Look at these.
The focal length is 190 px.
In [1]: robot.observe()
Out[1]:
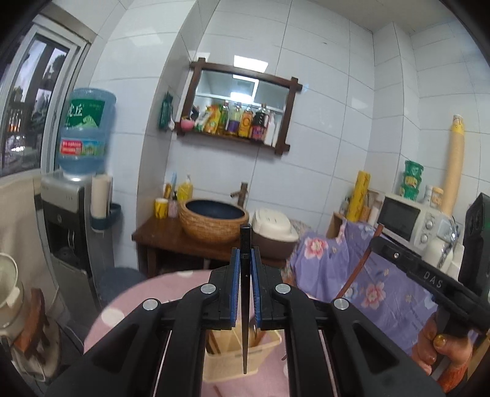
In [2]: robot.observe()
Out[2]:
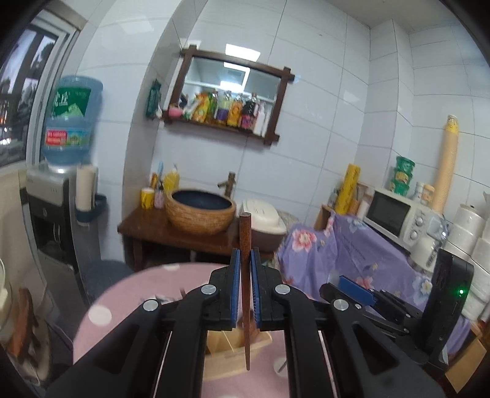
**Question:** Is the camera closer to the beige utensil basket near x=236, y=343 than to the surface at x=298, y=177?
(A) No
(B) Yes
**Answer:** B

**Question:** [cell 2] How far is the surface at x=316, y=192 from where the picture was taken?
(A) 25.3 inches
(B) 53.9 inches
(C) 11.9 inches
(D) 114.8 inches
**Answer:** B

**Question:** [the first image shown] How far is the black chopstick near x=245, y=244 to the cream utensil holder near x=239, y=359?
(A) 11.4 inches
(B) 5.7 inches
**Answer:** A

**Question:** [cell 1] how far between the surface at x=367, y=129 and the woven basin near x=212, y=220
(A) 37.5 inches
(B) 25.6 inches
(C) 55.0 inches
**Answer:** C

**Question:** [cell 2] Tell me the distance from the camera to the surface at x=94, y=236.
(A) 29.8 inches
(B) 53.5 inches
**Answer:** A

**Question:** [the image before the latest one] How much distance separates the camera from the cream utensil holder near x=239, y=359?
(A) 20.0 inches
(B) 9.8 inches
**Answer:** B

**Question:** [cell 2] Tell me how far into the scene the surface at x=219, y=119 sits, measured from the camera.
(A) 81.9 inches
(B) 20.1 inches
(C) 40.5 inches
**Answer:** C

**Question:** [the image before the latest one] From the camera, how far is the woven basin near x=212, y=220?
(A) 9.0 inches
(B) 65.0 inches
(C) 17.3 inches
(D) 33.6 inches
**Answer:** D

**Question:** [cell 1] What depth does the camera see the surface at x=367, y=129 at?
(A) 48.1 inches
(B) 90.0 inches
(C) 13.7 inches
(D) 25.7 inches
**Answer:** A

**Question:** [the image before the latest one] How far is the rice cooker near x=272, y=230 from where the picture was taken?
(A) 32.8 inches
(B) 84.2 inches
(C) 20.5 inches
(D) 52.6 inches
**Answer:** A

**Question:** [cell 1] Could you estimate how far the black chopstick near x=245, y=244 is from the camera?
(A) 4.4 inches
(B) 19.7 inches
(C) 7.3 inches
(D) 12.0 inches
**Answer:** A

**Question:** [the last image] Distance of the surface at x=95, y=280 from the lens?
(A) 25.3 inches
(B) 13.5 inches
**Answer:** A

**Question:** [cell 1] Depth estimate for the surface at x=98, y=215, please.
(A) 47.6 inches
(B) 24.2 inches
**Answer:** B

